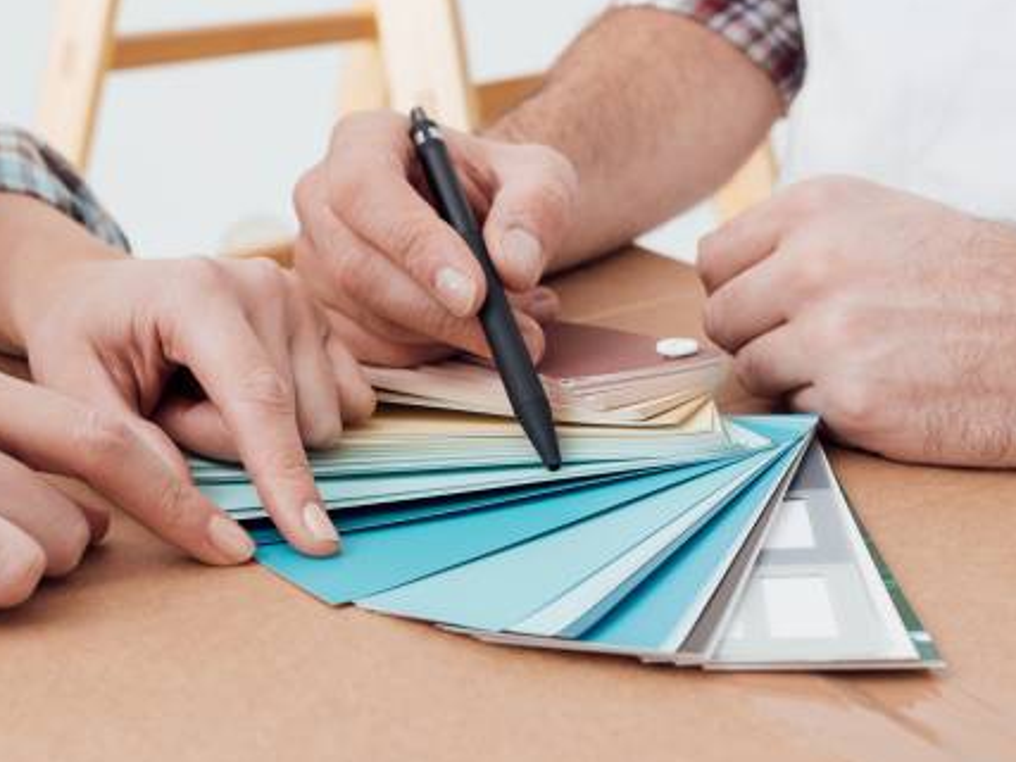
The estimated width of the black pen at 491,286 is 0.9 cm.
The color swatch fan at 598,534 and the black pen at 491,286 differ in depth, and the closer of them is the color swatch fan.
